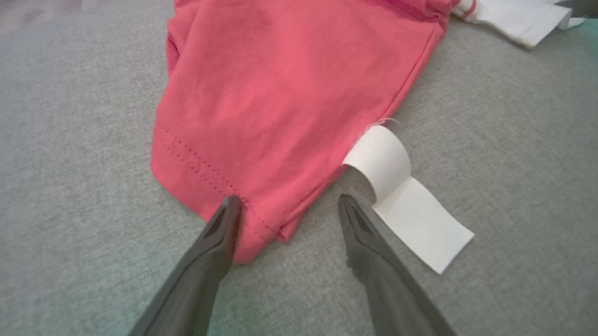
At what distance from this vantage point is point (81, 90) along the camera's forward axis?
0.140 meters

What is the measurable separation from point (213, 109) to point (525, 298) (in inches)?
5.68

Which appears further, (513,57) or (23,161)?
(513,57)

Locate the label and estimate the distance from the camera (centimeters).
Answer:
(406, 202), 10.5 centimeters

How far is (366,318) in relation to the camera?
8.3cm

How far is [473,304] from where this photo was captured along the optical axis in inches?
3.45

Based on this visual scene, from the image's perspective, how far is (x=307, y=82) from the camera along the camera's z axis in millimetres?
120

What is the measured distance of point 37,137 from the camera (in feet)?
0.388

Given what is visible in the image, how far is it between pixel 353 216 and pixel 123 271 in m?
0.086

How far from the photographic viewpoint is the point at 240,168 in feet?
0.340

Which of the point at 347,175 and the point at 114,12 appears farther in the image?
the point at 114,12

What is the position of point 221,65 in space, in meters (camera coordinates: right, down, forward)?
(-0.037, -0.049, 0.120)

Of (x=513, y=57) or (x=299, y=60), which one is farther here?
(x=513, y=57)

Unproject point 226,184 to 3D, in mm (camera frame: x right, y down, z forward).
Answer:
(-30, 7, 102)

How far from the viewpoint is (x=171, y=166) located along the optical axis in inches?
4.01

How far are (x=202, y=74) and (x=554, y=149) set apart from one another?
7.02 inches

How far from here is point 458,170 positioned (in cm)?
11.7

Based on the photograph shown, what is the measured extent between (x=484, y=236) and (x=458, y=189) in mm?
22
